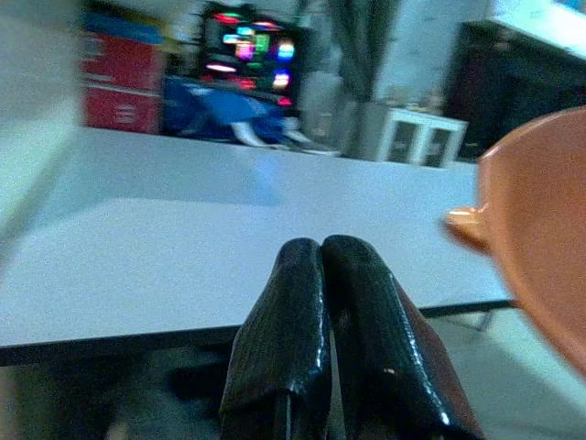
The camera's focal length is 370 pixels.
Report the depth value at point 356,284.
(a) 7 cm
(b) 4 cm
(a) 7 cm
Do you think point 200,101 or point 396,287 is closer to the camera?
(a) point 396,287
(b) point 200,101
(a) point 396,287
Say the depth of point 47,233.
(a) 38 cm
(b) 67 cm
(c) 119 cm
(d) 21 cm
(a) 38 cm
